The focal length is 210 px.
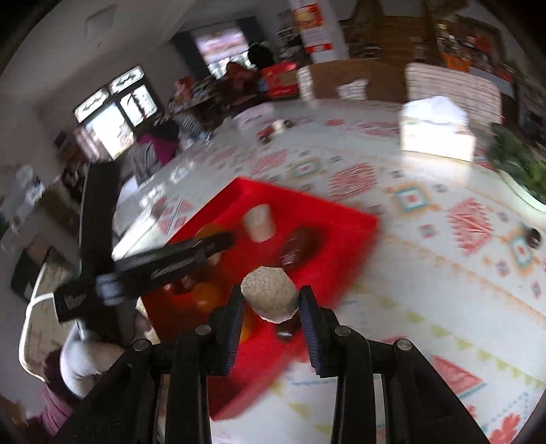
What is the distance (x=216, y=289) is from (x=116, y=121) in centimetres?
534.0

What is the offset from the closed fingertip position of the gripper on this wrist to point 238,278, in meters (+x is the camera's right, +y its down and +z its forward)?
(-0.038, 0.013, 0.109)

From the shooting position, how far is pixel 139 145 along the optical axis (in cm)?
90.7

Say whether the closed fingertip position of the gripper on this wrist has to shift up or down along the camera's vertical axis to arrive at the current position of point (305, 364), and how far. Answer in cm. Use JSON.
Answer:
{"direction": "down", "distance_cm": 7.4}

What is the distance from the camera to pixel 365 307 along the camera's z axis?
170 millimetres

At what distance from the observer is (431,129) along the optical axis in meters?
0.23

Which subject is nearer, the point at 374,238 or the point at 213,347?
the point at 213,347

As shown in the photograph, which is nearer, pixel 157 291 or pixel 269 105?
pixel 157 291

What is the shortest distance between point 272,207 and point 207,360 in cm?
24.9

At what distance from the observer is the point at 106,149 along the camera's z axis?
3.38 meters

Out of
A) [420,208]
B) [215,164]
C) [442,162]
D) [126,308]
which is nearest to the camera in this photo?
[126,308]

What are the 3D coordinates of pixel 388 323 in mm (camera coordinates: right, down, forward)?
(104, 77, 151)

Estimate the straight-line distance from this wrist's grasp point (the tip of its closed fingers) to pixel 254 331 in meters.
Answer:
0.08

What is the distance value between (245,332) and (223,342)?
0.11 meters

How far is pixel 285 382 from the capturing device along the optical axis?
14.9 centimetres

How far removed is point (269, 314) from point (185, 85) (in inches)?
179.59

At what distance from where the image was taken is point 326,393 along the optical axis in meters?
0.13

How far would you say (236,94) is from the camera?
294.6cm

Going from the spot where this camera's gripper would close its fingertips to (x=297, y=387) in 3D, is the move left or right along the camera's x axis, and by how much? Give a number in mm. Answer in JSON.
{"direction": "right", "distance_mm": 22}

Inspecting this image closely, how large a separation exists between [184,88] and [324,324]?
4.58m

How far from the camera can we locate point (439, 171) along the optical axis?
0.23 m

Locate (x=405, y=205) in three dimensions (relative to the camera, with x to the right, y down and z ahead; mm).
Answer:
(172, -39, 224)

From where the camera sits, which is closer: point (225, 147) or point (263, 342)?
point (263, 342)

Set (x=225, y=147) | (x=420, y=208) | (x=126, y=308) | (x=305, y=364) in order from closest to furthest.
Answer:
1. (x=126, y=308)
2. (x=305, y=364)
3. (x=420, y=208)
4. (x=225, y=147)

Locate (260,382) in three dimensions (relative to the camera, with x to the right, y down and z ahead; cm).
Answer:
(-0.7, 11.0, 12.9)

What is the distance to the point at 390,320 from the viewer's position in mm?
152

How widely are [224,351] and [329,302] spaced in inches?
4.60
